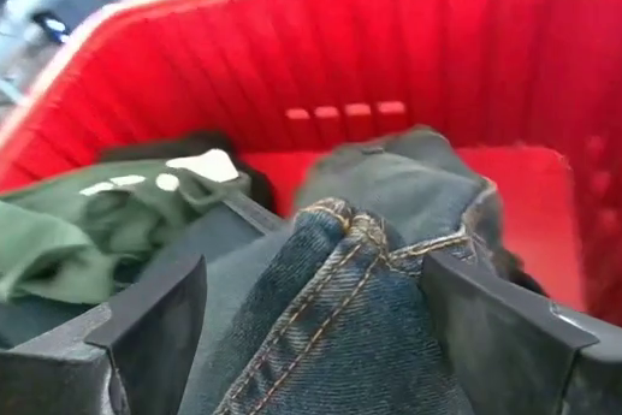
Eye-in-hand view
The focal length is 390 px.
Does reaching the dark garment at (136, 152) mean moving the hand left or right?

Hmm, left.

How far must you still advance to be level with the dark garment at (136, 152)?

20.3 centimeters from the fingertips.

